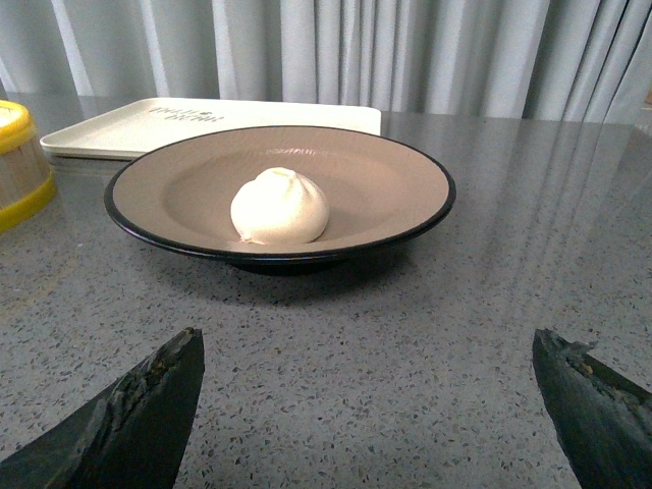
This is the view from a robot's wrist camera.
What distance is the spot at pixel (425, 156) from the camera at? Maybe 30.4 cm.
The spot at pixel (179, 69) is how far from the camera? Somewhere near 69.7 cm.
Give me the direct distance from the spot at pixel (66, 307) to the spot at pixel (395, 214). Straight line: 19.6 cm.
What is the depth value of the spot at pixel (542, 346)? About 9.6 cm.
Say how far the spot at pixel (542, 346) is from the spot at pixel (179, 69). Estimated: 75.3 cm.
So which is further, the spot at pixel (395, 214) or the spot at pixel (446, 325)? I think the spot at pixel (395, 214).
